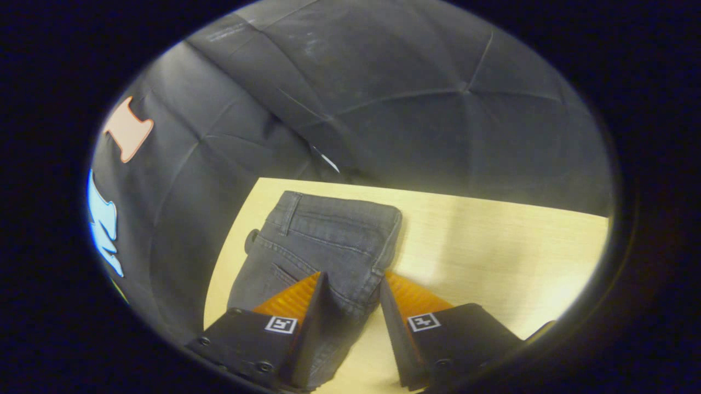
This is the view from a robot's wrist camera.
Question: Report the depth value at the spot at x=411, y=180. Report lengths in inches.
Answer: Roughly 21.7 in from the viewpoint.

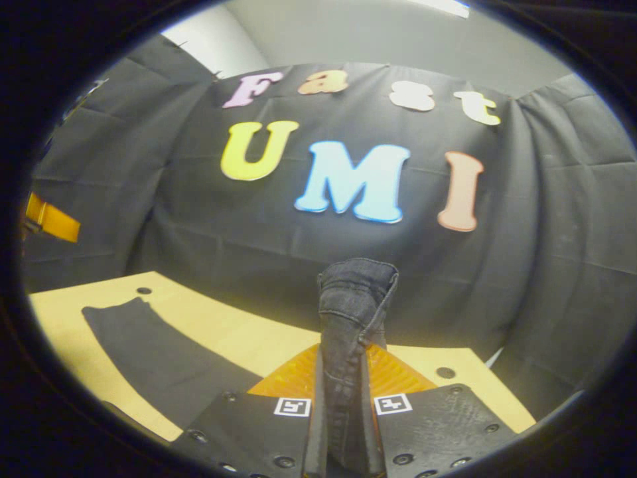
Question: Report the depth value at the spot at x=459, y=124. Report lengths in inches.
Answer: Roughly 23.1 in from the viewpoint.

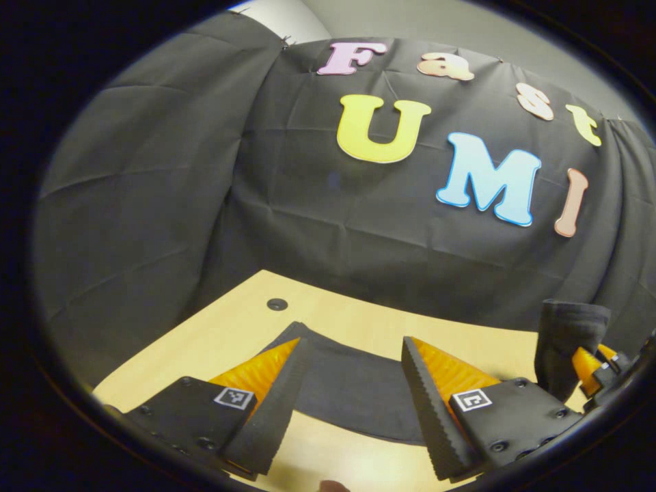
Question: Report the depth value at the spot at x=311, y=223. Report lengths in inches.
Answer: Roughly 30.6 in from the viewpoint.

